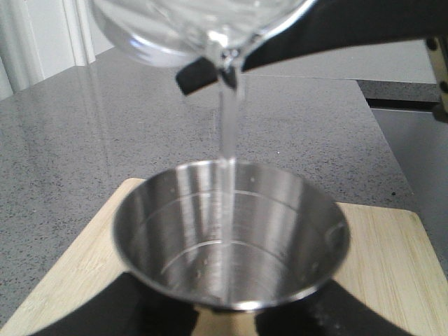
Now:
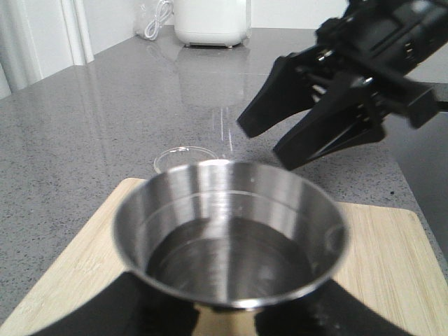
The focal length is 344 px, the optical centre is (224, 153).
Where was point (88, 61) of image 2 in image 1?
[90, 61]
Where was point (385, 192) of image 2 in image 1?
[386, 193]
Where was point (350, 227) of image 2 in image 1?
[352, 227]
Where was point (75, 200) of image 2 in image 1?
[77, 200]
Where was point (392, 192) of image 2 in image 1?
[393, 193]
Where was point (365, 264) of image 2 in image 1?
[367, 265]
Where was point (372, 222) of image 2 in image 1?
[373, 223]
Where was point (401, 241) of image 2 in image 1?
[402, 242]
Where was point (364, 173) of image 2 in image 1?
[365, 174]
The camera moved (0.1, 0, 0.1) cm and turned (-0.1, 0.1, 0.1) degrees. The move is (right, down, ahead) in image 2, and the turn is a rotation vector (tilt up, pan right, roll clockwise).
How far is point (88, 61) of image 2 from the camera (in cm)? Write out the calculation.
Match in image 1: (90, 61)
Lens distortion: small
With the camera's turn undone = (90, 61) rotated by (0.1, -0.1, -0.1) degrees = (89, 61)
Parallax in x = 89 - 88 = 1 px, too small to triangulate
Depth ≈ 82.8 cm
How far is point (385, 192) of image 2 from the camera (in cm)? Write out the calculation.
Match in image 1: (386, 193)
Lens distortion: small
With the camera's turn undone = (386, 193) rotated by (0.1, -0.1, -0.1) degrees = (385, 192)
Parallax in x = 385 - 385 = 0 px, too small to triangulate
Depth ≈ 36.9 cm
